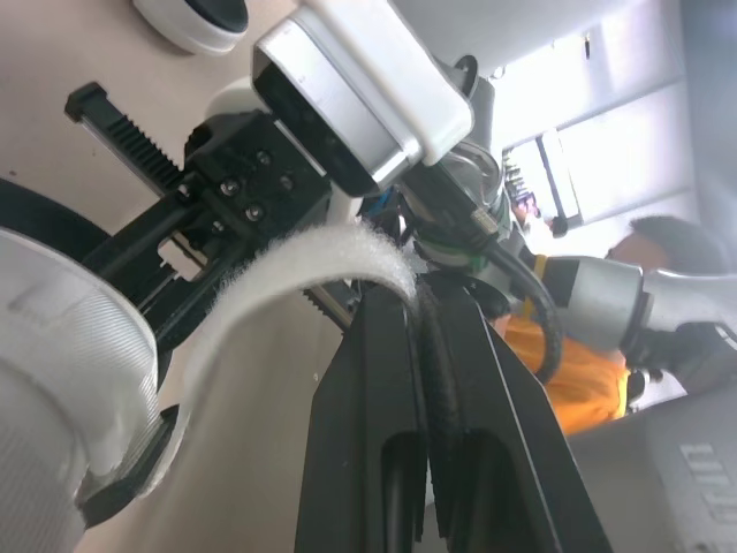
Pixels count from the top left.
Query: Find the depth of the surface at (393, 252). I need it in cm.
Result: The camera is 8.5 cm from the surface at (393, 252).
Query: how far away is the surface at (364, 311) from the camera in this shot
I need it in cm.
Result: That's 7.5 cm.
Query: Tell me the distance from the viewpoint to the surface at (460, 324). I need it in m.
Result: 0.069 m or so.
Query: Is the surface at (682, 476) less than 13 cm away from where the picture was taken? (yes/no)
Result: No.
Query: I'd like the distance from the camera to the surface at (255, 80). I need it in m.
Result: About 0.106 m from the camera.
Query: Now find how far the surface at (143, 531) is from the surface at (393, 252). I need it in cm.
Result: The distance is about 12.9 cm.
